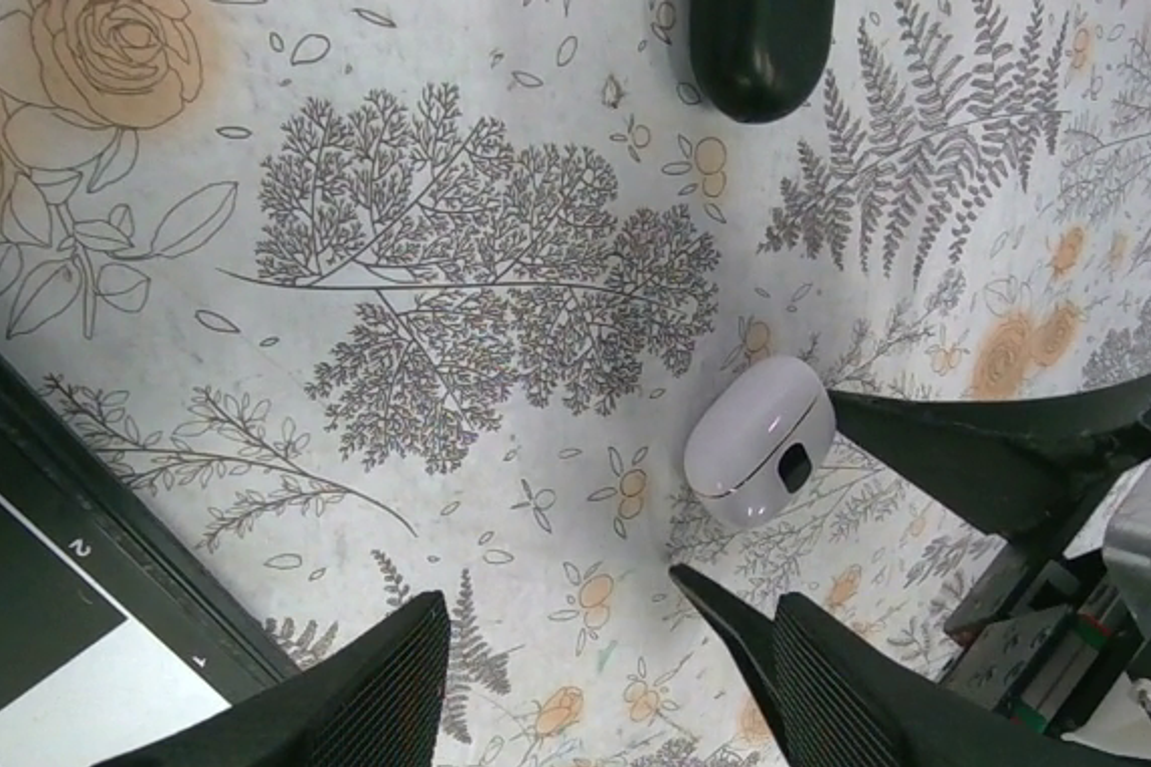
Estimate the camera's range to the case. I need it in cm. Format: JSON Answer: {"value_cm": 26.0}
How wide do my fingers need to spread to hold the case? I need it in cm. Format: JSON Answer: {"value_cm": 5.3}
